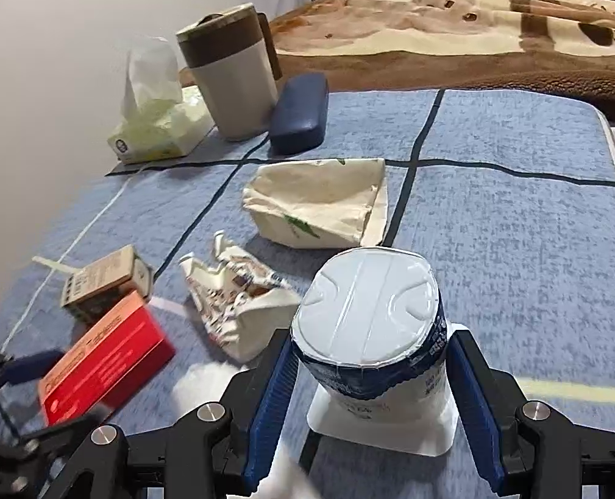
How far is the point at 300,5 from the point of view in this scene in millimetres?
2032

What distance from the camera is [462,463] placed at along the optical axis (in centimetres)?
13.2

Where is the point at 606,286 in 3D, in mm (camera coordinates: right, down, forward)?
(162, 21, 157)

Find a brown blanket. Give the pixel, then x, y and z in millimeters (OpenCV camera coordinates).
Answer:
(590, 27), at (575, -483, 519)

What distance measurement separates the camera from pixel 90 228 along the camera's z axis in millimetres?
384

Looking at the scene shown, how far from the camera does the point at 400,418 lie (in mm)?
128

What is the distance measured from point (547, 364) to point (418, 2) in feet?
3.674

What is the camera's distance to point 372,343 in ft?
0.316

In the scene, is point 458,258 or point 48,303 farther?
point 48,303

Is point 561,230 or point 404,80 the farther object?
point 404,80

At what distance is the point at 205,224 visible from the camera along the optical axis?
12.24 inches

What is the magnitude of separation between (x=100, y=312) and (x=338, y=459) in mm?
205

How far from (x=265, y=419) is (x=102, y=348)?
0.181 m

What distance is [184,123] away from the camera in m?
0.407

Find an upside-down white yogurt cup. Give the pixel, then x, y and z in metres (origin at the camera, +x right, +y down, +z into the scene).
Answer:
[370, 331], at (0.017, 0.022, 0.100)

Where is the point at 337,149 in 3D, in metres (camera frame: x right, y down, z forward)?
(0.025, -0.090, 0.328)

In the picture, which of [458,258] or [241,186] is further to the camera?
[241,186]

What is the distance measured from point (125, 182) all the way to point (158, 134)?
0.075 meters

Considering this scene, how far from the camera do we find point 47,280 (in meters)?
0.344

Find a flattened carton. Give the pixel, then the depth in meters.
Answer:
(321, 200), 0.260 meters
